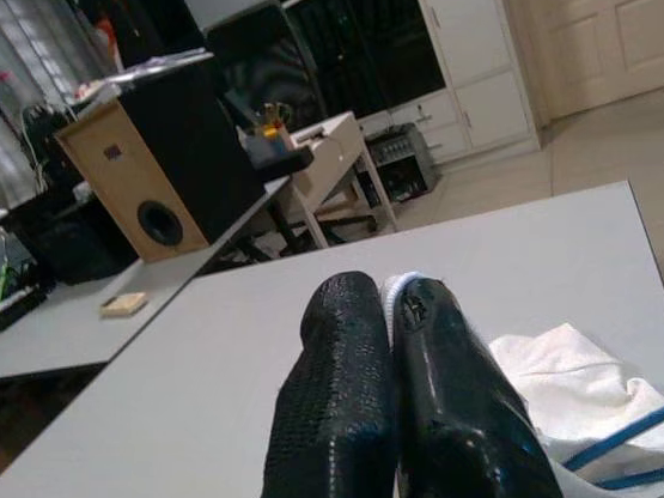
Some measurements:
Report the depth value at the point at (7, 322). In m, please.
Its depth is about 1.188 m.
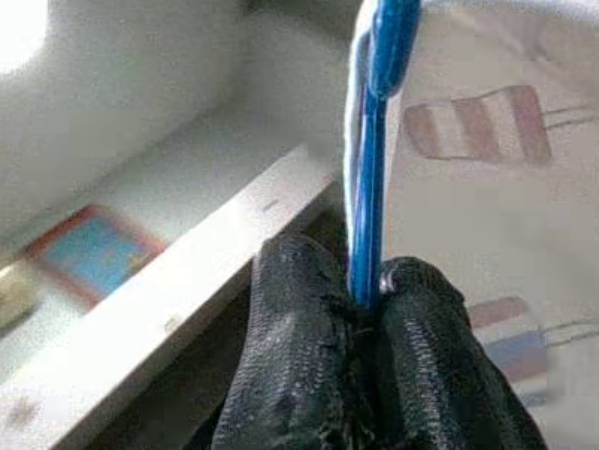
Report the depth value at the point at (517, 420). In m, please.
Its depth is about 0.067 m.
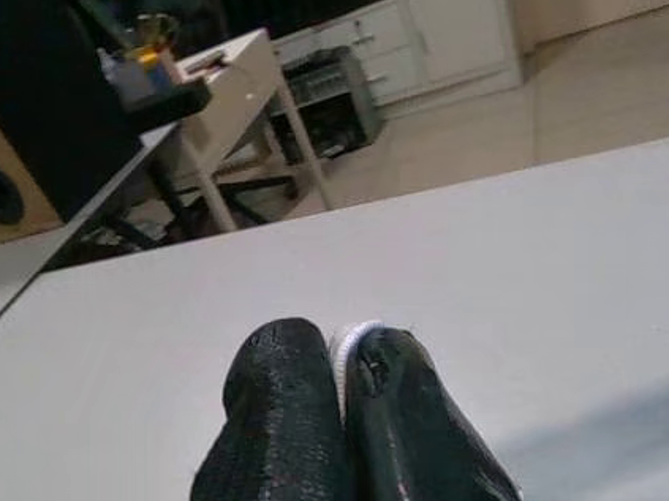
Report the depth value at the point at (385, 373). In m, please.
Its depth is about 0.077 m.
